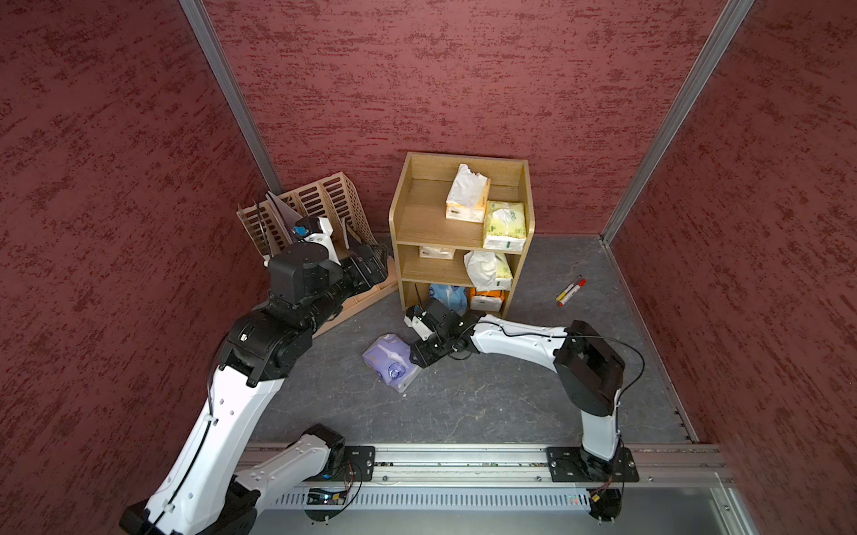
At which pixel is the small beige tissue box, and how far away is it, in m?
(438, 253), 0.907 m
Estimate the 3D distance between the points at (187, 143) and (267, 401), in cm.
65.2
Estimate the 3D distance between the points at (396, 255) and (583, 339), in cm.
46.9
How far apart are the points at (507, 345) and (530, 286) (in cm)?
55.7
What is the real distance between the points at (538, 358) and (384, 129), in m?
0.75
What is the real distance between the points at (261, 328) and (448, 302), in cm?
62.0
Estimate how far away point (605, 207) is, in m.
1.17
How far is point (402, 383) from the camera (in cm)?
83.6
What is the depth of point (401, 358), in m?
0.86
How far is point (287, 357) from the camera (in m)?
0.39
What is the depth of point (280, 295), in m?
0.41
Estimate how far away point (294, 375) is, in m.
0.90
